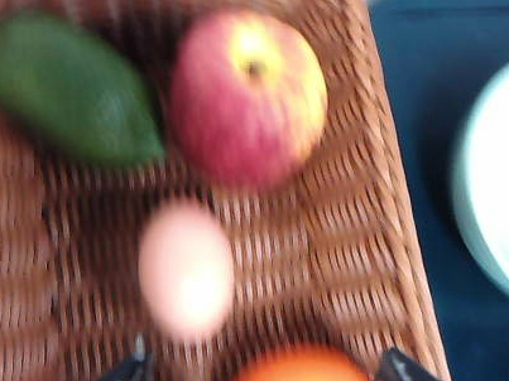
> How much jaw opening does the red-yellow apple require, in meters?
0.066 m
